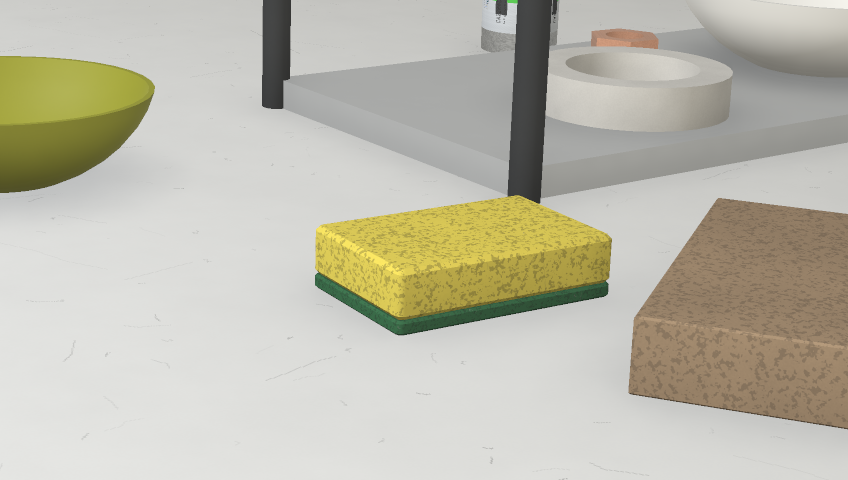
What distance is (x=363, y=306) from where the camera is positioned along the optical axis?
698mm

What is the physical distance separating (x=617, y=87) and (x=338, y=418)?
0.385 m

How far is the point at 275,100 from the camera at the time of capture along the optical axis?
1031 millimetres

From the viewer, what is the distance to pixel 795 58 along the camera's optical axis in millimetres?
1068

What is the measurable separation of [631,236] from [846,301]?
0.182 m

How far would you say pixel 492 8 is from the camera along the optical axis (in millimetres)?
1206

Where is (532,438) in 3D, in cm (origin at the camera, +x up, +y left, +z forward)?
(-6.7, -3.7, 59.2)

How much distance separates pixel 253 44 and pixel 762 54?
0.353 metres

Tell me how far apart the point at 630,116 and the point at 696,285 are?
0.293 metres

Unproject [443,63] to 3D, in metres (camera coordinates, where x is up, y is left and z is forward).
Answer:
(0.110, -0.012, 1.091)

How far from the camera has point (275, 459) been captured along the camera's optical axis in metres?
0.569

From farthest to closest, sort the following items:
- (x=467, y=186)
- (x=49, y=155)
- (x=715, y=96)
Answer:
(x=715, y=96) > (x=467, y=186) > (x=49, y=155)

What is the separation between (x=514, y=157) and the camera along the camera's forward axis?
0.852 meters

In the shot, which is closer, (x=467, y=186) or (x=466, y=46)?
(x=467, y=186)

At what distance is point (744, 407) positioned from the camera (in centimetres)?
61.8

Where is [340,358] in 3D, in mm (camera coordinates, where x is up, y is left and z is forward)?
(-44, 31, 656)

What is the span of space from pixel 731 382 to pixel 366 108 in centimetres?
39.8

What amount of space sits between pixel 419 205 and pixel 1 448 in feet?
1.064

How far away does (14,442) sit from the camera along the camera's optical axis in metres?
0.574

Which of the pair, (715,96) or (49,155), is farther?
(715,96)

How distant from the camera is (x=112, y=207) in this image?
831mm

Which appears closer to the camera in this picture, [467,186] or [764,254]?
[764,254]

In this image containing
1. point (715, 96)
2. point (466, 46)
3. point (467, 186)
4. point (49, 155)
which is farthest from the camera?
point (466, 46)
